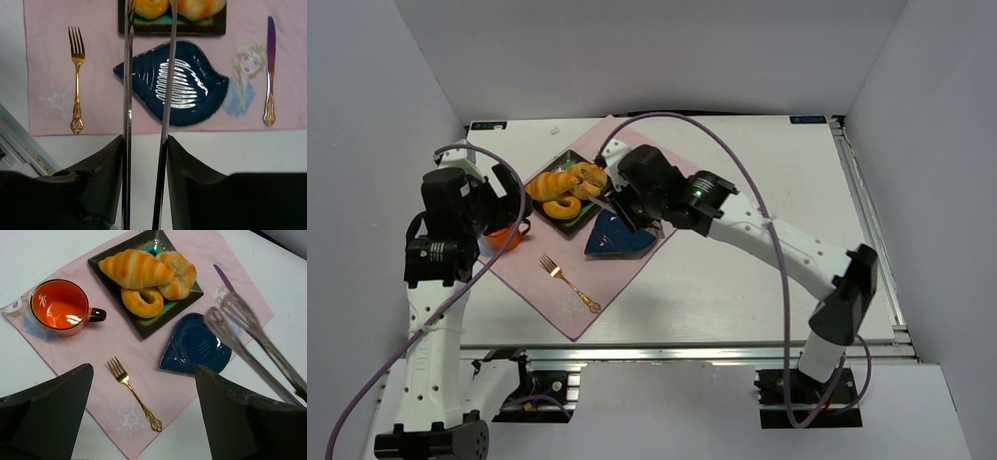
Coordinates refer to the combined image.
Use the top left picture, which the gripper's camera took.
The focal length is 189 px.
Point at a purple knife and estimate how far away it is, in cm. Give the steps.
Pixel: (270, 71)
Endpoints: (269, 16), (269, 126)
Size in pixels = 126 - 16 = 110 px
Actual size: about 22.7 cm
Distance from the camera = focal length * actual size / size in pixels = 189 * 22.7 / 110 = 39.0 cm
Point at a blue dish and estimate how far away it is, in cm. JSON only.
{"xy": [204, 79], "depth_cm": 35.6}
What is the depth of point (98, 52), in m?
0.367
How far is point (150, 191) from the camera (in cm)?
39.0
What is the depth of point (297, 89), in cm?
39.3
